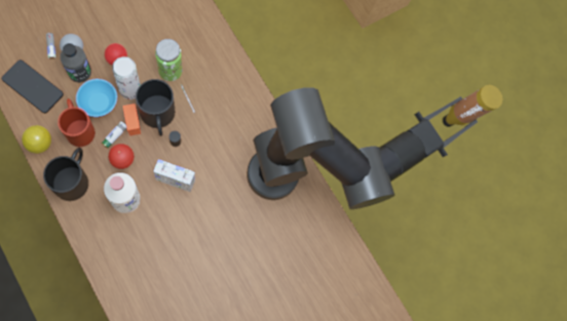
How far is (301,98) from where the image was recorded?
43.37 inches

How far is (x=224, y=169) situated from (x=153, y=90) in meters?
0.258

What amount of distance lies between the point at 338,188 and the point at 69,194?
1300 millimetres

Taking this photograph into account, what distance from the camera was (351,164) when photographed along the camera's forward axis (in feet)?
3.875

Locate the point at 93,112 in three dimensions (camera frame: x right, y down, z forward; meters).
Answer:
(-0.462, -0.118, 1.448)

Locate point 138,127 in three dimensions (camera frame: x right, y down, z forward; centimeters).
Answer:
(-34.4, -7.8, 141.3)

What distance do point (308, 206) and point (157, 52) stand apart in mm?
509

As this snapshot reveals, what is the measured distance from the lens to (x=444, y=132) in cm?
255.0

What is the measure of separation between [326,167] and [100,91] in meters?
0.632

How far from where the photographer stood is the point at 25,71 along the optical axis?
145.4cm

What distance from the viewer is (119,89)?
1438mm

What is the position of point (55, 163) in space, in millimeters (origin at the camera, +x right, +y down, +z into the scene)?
(-518, 7, 1344)

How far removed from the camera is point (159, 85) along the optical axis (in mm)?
1424

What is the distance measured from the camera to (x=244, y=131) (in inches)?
58.71

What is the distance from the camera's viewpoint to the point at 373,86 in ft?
8.432

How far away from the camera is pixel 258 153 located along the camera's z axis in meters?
1.306

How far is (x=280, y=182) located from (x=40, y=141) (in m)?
0.563
